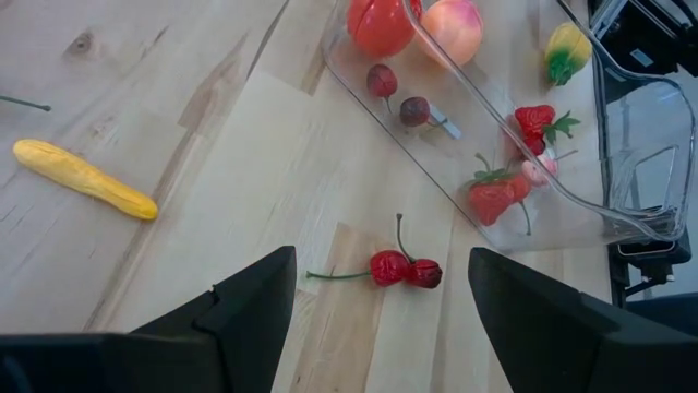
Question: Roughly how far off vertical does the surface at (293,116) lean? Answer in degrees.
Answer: Around 90°

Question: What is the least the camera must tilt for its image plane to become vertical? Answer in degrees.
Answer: Around 59°

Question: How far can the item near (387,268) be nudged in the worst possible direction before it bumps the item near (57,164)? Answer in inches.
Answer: Around 4.8 inches

